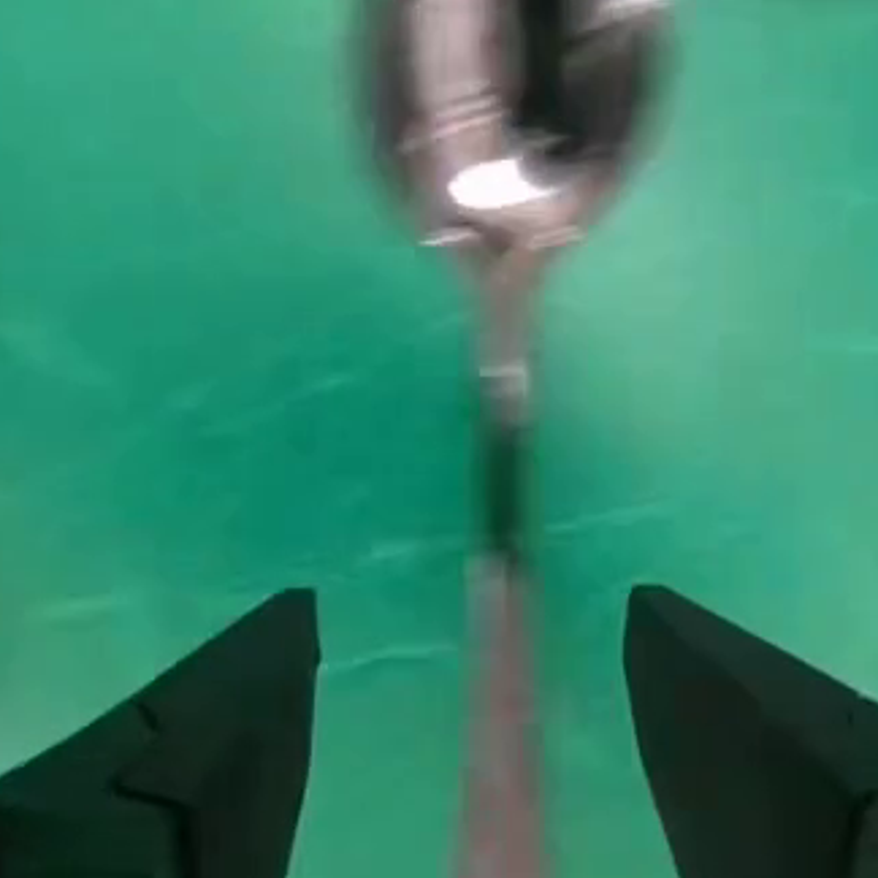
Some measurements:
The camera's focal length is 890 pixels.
Question: What offset, measured in the gripper's frame, separates the fingertips from the dark spoon @ column 505, row 310 in inches? Leave out the unit. Count left and up and forward as positive.
Answer: -0.3, 1.3, 1.6

